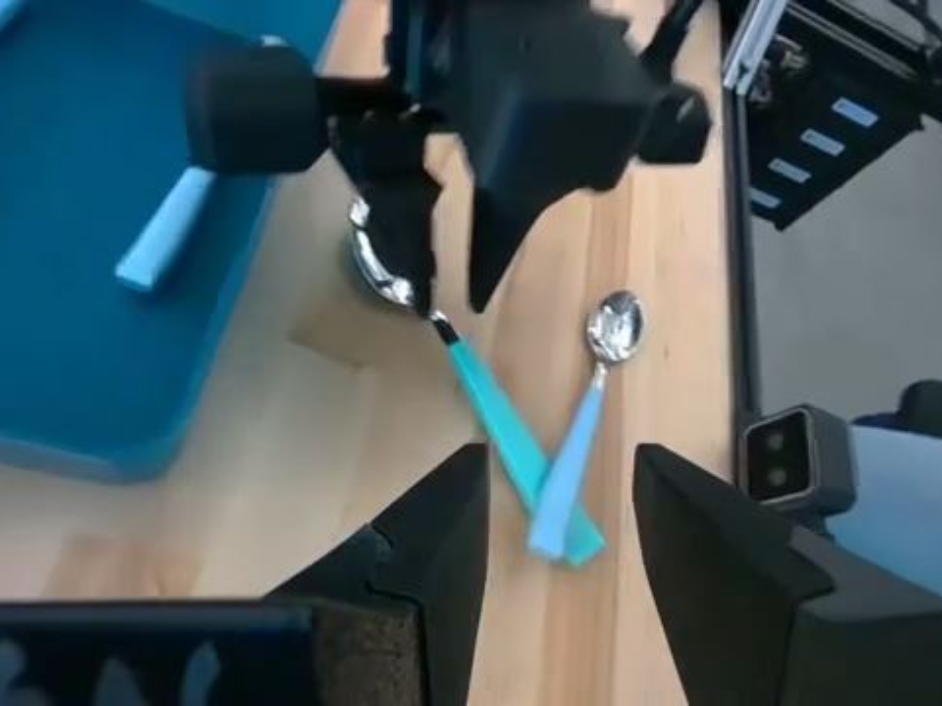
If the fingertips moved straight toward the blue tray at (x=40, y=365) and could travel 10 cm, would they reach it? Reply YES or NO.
NO
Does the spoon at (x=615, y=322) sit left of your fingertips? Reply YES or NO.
NO
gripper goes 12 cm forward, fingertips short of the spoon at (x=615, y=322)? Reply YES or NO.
YES
